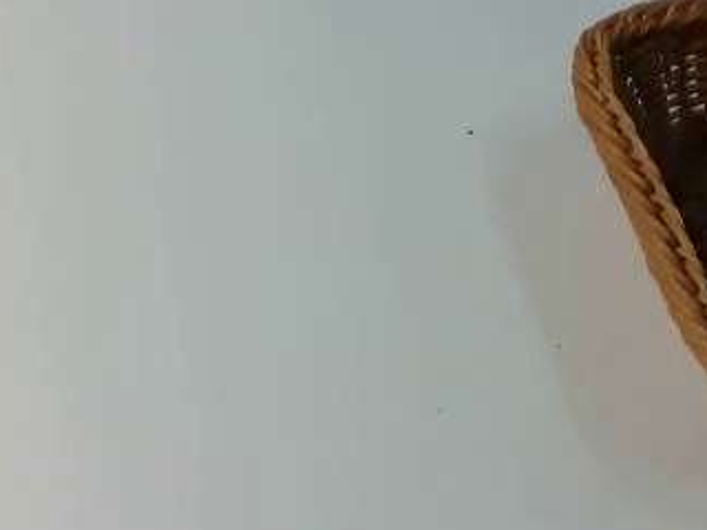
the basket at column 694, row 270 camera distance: 46 cm
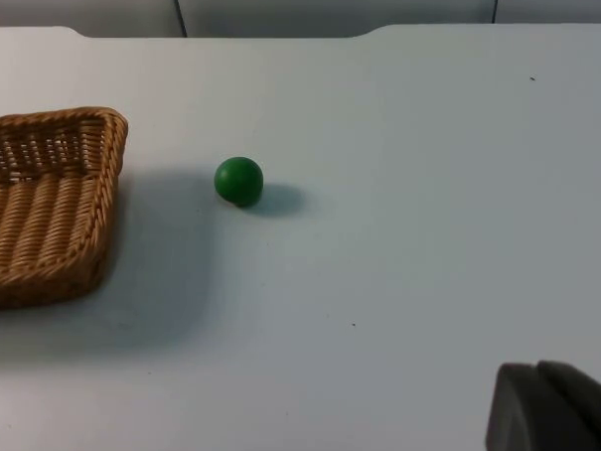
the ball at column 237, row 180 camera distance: 53 cm
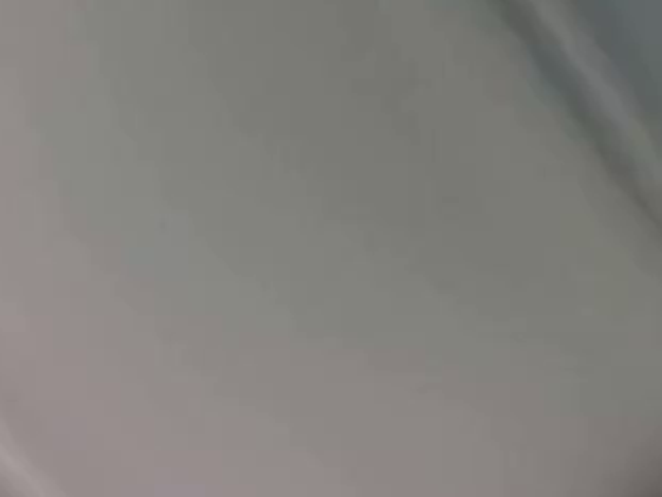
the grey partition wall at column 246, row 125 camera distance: 66 cm
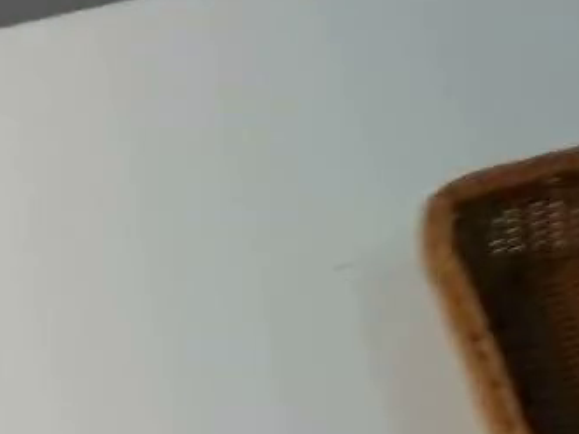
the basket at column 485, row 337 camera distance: 48 cm
